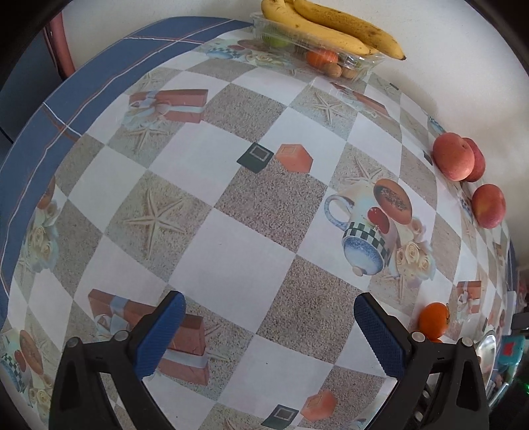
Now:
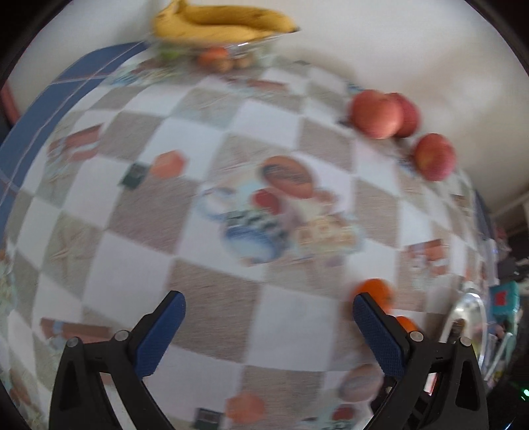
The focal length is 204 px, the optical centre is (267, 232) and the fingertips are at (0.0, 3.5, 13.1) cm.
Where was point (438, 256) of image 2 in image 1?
[476, 296]
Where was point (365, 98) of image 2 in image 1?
[450, 141]
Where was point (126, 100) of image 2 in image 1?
[234, 73]
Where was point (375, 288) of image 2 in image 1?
[433, 314]
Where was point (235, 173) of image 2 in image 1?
[355, 185]
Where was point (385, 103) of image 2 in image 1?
[466, 150]
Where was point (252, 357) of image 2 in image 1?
[340, 358]
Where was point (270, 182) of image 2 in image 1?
[381, 202]
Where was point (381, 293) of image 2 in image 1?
[436, 319]
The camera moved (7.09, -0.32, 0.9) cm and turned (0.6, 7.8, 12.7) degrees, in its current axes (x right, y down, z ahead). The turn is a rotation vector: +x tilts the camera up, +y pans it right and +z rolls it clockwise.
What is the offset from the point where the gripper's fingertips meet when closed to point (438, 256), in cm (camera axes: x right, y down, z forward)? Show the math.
In image 1: (476, 296)
Lens distortion: too large to triangulate
Estimated depth ~ 19.8 cm
Right of the camera ~ 22.6 cm
Down from the camera ~ 3.2 cm
From the fingertips = (right, down, depth) - fingertips = (22.6, 3.2, 19.8) - (0.0, 3.5, 13.1) = (22.6, -0.3, 6.7) cm
Between the fingers? no
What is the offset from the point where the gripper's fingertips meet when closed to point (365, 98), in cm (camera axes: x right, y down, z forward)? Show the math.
In image 1: (450, 141)
Lens distortion: too large to triangulate
Estimated depth ~ 19.7 cm
Right of the camera ~ 12.6 cm
Down from the camera ~ -17.2 cm
From the fingertips = (right, down, depth) - fingertips = (12.6, -17.2, 19.7) - (0.0, 3.5, 13.1) = (12.6, -20.7, 6.6) cm
Between the fingers? no
